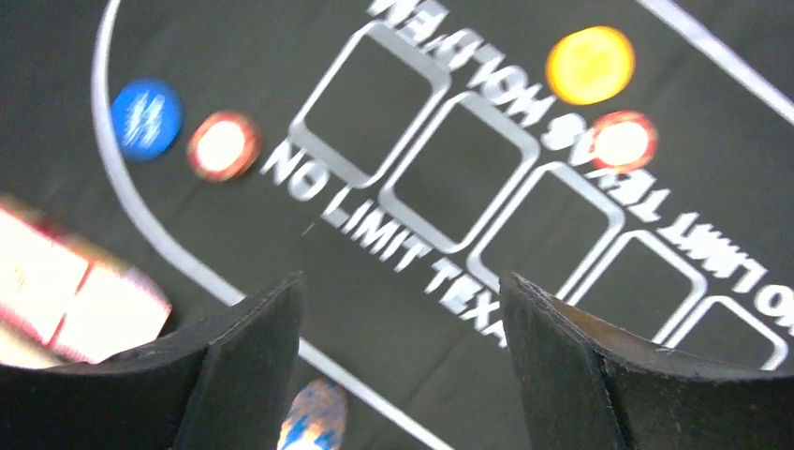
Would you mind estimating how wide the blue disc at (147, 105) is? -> 1.9 in.
